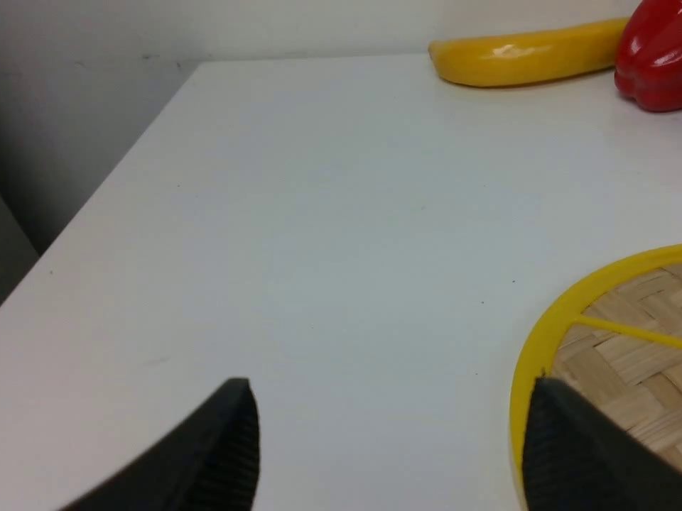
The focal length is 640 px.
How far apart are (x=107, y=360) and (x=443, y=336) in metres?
0.163

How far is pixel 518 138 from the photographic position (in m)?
0.426

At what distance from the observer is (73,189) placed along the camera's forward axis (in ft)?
2.443

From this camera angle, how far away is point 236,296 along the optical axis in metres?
0.343

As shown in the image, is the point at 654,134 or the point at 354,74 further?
the point at 354,74

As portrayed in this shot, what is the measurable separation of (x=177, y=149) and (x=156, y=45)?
172mm

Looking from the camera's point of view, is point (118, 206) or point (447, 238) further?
point (118, 206)

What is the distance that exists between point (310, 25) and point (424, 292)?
0.323m

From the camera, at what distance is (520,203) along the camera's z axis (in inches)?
14.64

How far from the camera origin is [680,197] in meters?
0.356

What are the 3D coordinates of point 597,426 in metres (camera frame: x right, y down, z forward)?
(0.038, 0.025, 0.094)

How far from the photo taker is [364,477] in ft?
0.828

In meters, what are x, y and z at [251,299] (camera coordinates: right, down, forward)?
(-0.047, 0.023, 0.340)

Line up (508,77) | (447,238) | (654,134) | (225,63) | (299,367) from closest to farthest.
(299,367)
(447,238)
(654,134)
(508,77)
(225,63)

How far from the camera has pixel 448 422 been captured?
0.266 metres

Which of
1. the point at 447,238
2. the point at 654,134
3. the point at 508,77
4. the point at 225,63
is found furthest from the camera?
the point at 225,63

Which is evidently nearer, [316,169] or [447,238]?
[447,238]

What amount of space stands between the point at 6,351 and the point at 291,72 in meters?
0.324

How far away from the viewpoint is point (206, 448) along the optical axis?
90mm

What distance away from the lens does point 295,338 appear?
1.029 feet

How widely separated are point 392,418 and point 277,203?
0.179 meters

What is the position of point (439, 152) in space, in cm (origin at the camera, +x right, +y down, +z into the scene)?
(6.6, -6.9, 42.5)

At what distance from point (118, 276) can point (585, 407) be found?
0.315 metres
